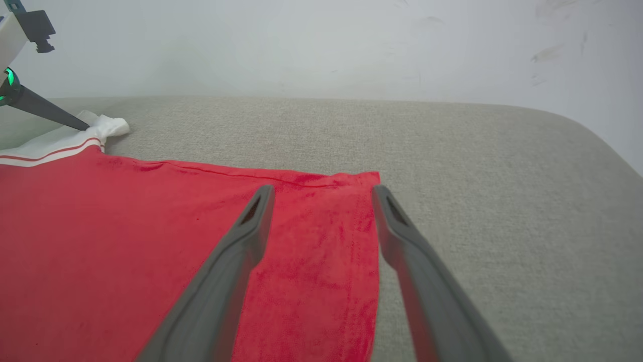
Which is closer to the camera if you compare pixel (587, 317) and pixel (548, 47)?
(A) pixel (548, 47) (B) pixel (587, 317)
B
Which one is more distant from the lens: pixel (492, 79) or pixel (108, 321)?
(A) pixel (108, 321) (B) pixel (492, 79)
B
How far is pixel (421, 332) from where the picture was taken?
(A) 6.1 centimetres (B) 10.6 centimetres (C) 3.5 centimetres
A
